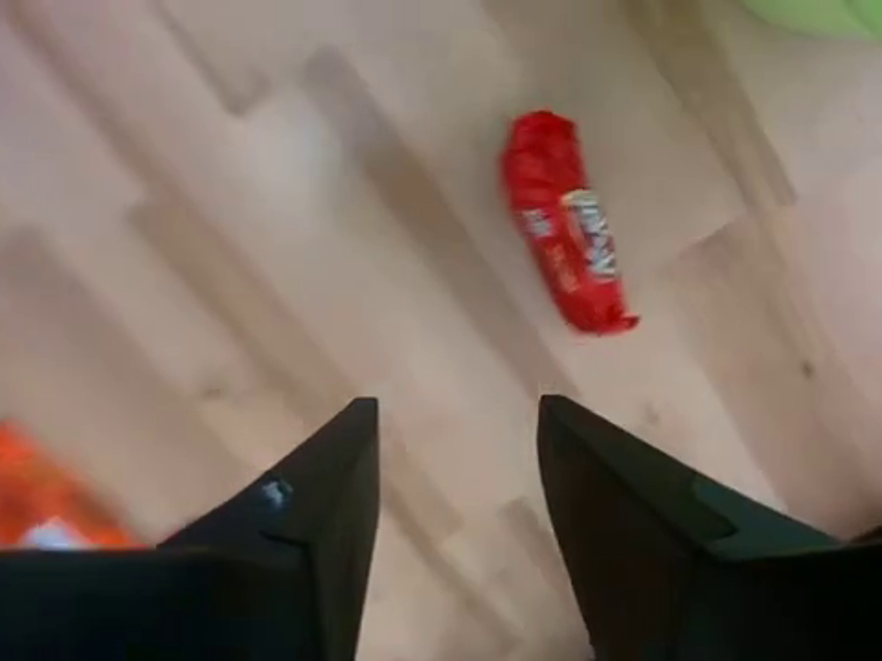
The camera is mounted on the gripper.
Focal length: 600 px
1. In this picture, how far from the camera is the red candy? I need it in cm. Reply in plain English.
From the lens, the red candy is about 19.1 cm away.
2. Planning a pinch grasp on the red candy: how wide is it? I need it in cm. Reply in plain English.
The real-world width of the red candy is close to 2.6 cm.
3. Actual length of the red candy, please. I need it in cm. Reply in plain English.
Based on the photo, the length of the red candy is estimated at 7.5 cm.
